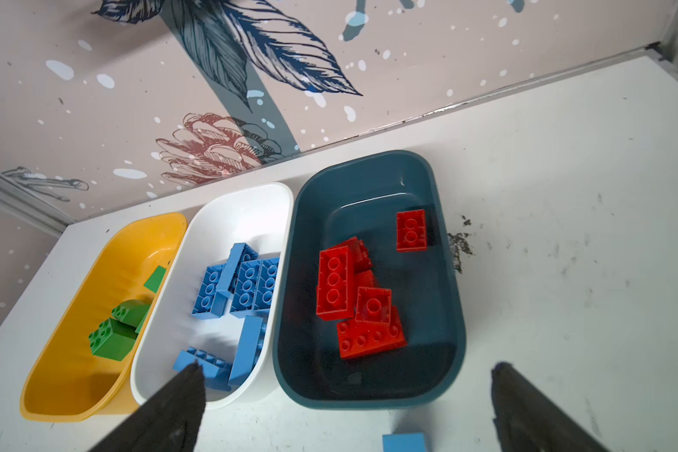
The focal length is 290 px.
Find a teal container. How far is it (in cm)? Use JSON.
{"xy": [351, 200], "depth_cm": 39.3}
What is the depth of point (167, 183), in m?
0.62
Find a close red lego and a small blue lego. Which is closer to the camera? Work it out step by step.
Close red lego: at (411, 227), depth: about 33.5 cm
Small blue lego: at (405, 447), depth: about 21.5 cm
Comparison: 21.5 < 33.5
Answer: small blue lego
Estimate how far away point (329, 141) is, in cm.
53.2
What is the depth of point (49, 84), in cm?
46.6
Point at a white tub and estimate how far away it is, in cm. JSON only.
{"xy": [248, 216], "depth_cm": 43.4}
